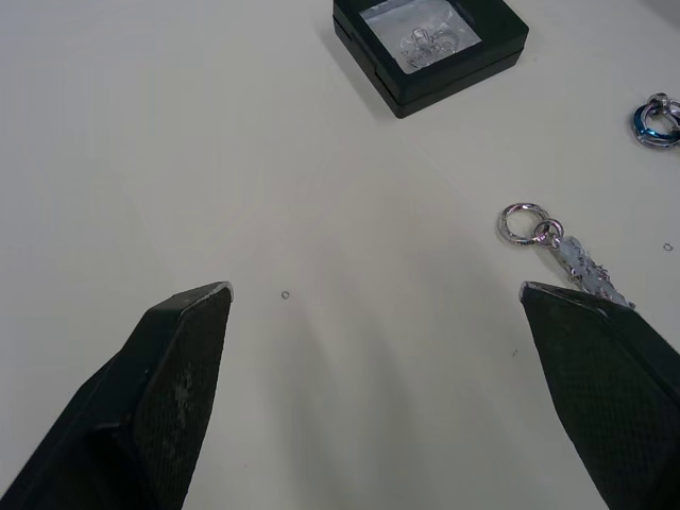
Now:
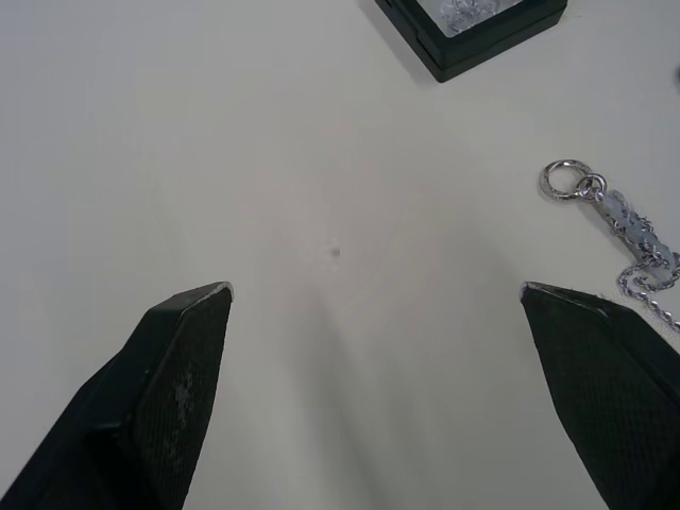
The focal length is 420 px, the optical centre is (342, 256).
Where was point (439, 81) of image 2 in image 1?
[398, 117]
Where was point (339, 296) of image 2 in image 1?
[288, 344]
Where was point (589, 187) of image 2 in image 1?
[546, 232]
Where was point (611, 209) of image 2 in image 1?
[568, 256]
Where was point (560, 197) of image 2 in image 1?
[518, 241]
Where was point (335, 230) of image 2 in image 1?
[286, 270]
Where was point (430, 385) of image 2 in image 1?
[383, 444]
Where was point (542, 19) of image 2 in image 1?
[500, 60]
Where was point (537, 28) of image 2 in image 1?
[495, 68]
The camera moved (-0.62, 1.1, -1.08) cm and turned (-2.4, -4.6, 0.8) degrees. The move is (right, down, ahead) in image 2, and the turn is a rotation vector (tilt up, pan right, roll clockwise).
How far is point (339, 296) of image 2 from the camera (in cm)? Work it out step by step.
Same point in image 1: (288, 344)
Lens distortion: small
Without the rotation = (288, 344) rotated by (2.4, 4.6, -0.8) degrees = (323, 326)
Disparity in y = 326 − 296 = 30 px
Pixels from centre = 326 − 256 = 70 px
Depth = (focal length × move down − pixels from centre × move ahead) / disparity = (420 × 1.1 − 70 × (-1.08)) / 30 = (462 − (-75.6)) / 30 = 537.6 / 30 = 17.9 cm
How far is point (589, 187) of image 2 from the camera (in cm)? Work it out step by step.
Same point in image 1: (546, 232)
Lens distortion: small
Without the rotation = (546, 232) rotated by (2.4, 4.6, -0.8) degrees = (590, 210)
Disparity in y = 210 − 187 = 23 px
Pixels from centre = 210 − 256 = -46 px
Depth = (focal length × move down − pixels from centre × move ahead) / disparity = (420 × 1.1 − (-46) × (-1.08)) / 23 = (462 − 49.68) / 23 = 412.32 / 23 = 17.9 cm
